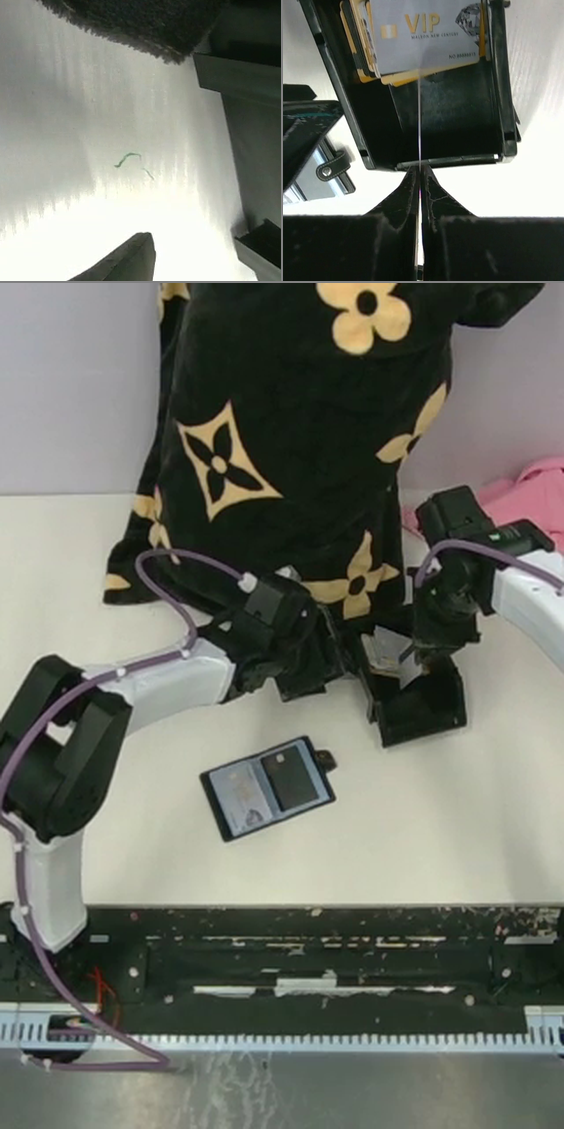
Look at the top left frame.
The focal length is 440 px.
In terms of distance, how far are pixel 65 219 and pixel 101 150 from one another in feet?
0.095

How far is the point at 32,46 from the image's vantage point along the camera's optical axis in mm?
154

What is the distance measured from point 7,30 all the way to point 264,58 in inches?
3.11

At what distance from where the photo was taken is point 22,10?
15.0cm

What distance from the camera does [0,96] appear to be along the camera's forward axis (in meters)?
0.153

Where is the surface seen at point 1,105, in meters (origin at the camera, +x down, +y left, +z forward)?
(-0.011, 0.042, 0.154)

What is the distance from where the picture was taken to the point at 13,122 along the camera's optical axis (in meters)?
0.156

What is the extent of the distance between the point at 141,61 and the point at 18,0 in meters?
0.044

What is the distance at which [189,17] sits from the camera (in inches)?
5.48

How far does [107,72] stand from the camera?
6.50 inches

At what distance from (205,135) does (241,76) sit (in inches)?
1.70

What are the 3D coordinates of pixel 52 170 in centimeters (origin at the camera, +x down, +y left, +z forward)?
(1.1, 3.0, 16.5)

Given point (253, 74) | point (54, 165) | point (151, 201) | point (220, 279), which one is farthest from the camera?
point (220, 279)

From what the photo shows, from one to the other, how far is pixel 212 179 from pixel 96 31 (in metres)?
0.084

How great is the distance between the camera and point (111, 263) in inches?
4.45

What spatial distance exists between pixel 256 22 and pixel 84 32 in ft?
0.190

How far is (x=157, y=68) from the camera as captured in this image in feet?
0.567

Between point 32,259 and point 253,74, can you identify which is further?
point 32,259

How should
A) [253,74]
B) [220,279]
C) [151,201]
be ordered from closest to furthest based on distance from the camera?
[253,74] < [151,201] < [220,279]

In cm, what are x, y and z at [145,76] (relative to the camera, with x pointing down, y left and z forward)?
(-2.4, -0.3, 17.2)

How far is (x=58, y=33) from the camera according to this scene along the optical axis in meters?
0.156

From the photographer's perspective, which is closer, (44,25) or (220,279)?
(44,25)

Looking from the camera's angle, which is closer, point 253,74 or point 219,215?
point 253,74
